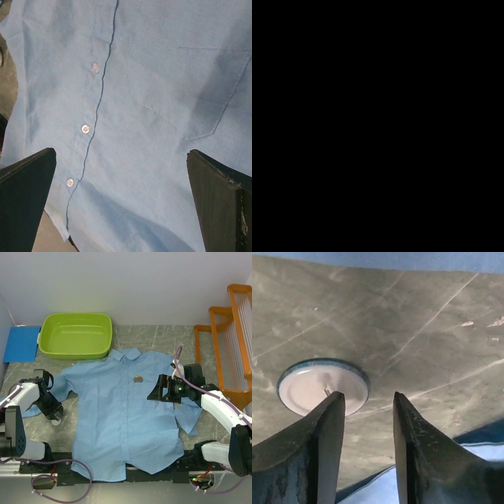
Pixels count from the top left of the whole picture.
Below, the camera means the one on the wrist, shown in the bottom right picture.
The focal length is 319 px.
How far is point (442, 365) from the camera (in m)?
0.147
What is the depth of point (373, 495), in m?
0.234
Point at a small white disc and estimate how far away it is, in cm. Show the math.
Location: (323, 384)
Edge pixels: (276, 387), (369, 386)
Size in the image = √((369 − 276)² + (387 − 386)²) = 93 px
Actual size ≈ 4.3 cm
Depth = focal length × actual size ÷ size in the image = 319 × 4.3 ÷ 93 = 14.7 cm
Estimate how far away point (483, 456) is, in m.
0.185
